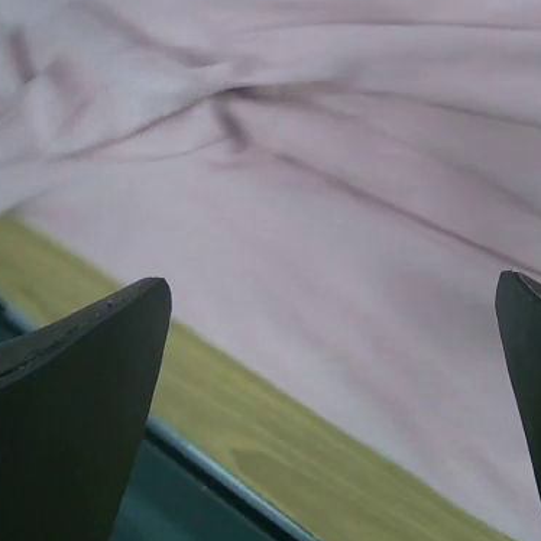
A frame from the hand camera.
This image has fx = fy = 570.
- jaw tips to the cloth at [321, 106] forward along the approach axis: 4.7 inches
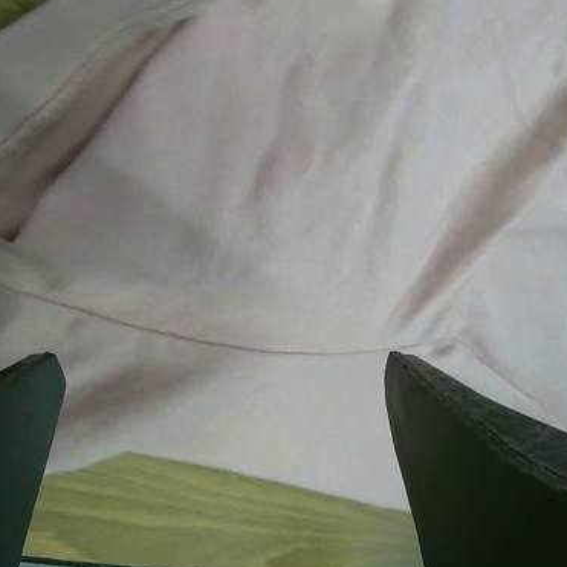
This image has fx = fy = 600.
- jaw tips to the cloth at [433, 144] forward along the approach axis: 4.3 inches
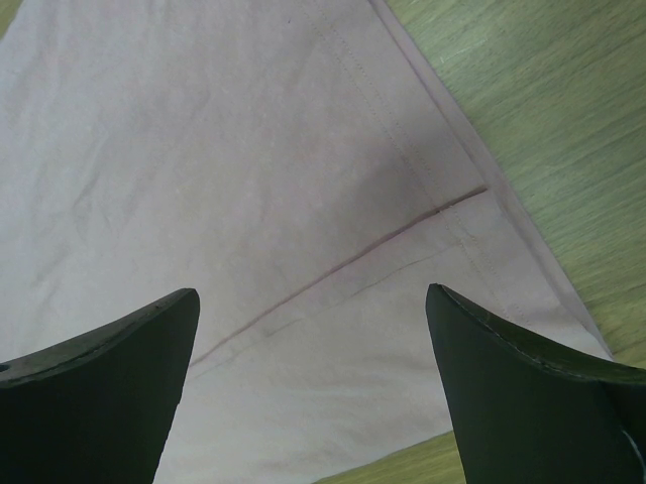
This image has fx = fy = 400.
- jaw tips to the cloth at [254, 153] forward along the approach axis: 3.8 inches
